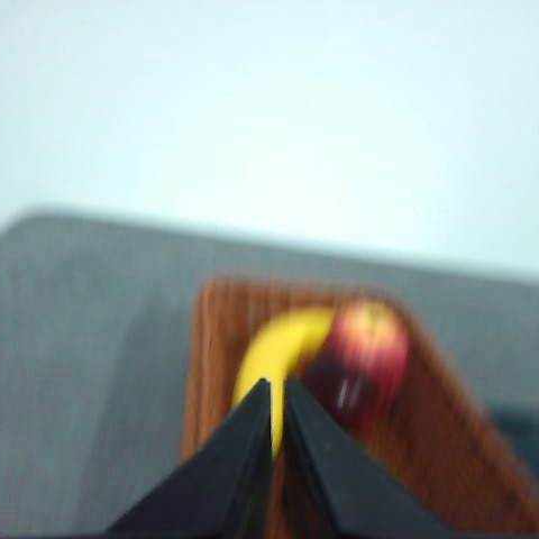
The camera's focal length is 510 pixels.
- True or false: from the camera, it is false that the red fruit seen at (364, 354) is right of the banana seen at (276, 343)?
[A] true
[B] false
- [B]
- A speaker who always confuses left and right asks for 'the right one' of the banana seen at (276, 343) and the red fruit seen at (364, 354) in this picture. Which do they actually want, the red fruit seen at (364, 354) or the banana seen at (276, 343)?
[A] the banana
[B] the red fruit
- [A]
